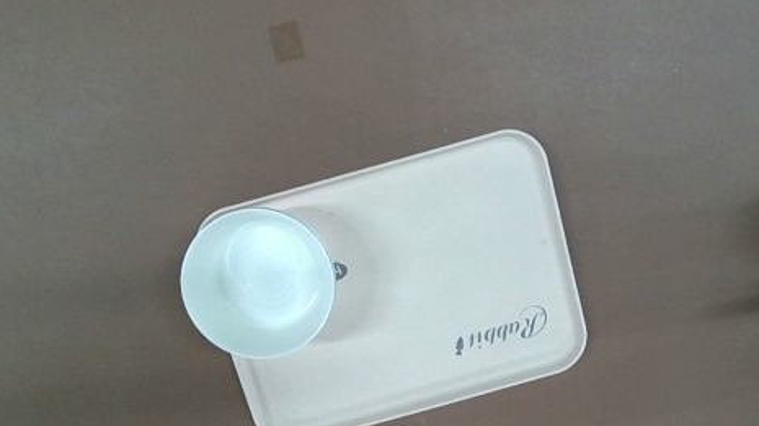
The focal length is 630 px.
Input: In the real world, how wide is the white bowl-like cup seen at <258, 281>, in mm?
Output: 121
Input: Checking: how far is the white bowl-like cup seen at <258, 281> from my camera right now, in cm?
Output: 53.0
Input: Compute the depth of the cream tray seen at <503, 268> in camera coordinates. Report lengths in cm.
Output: 55.4
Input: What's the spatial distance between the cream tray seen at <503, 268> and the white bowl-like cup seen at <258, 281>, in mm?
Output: 210
